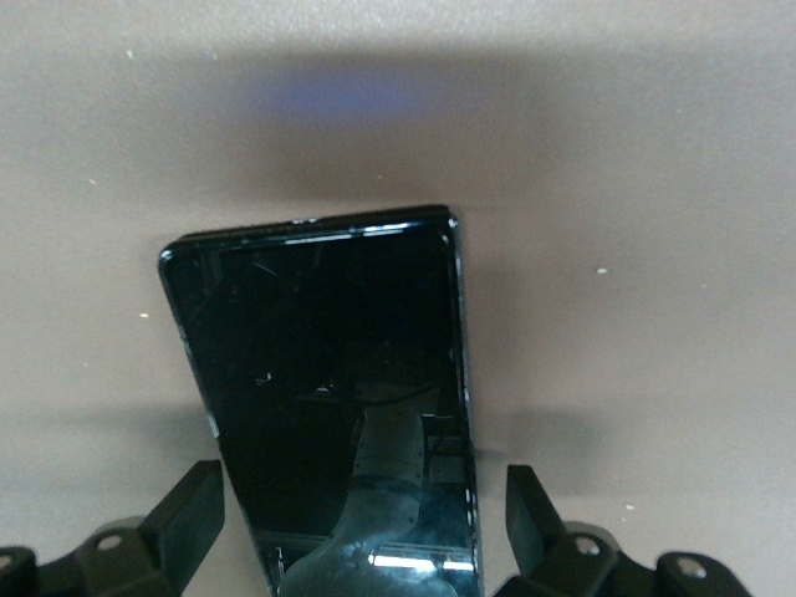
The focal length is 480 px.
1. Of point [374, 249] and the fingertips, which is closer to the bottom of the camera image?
The fingertips.
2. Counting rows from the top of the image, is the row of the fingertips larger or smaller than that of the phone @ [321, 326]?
Larger.
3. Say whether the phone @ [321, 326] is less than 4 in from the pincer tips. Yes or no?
Yes.
